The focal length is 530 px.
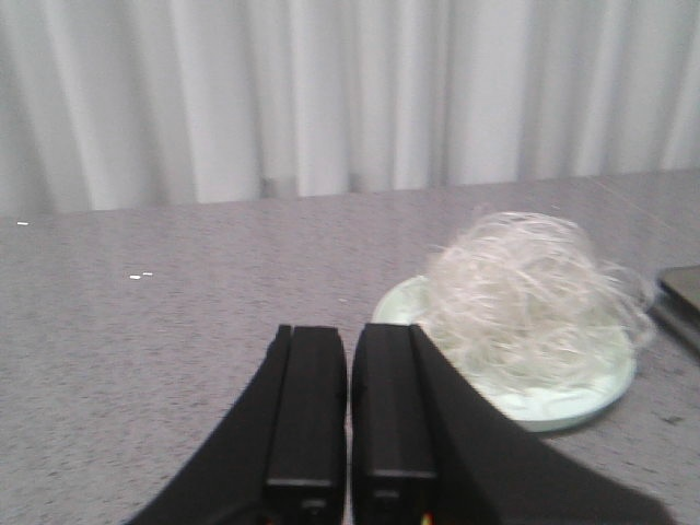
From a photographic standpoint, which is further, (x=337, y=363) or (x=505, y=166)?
(x=505, y=166)

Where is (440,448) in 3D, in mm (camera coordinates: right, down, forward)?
(13, 30, 78)

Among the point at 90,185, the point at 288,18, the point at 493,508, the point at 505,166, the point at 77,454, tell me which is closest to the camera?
the point at 493,508

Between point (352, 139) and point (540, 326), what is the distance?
425mm

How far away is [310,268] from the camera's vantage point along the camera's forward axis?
1.759 ft

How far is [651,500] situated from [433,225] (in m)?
0.562

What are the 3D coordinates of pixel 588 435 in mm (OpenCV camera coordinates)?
(148, 123, 336)

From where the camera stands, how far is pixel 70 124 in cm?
65.9

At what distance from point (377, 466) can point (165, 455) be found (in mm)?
298

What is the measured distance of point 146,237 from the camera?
1.999 feet

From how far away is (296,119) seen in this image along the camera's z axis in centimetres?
67.2

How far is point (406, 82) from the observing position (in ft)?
2.187

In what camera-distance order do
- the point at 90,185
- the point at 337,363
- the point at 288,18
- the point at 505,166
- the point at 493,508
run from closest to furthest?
the point at 493,508 < the point at 337,363 < the point at 288,18 < the point at 90,185 < the point at 505,166

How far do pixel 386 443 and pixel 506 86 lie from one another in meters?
0.672

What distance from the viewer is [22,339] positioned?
441mm

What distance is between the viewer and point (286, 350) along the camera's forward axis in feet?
0.338

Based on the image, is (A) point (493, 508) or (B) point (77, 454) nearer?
(A) point (493, 508)

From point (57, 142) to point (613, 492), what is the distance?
0.741 metres

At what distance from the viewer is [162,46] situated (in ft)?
2.104

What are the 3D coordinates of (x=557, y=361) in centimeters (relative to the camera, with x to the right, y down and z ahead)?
(14.1, 8.4, 36.9)

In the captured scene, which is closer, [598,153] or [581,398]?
[581,398]

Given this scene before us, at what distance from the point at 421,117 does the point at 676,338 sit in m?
0.394

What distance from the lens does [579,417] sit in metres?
0.332
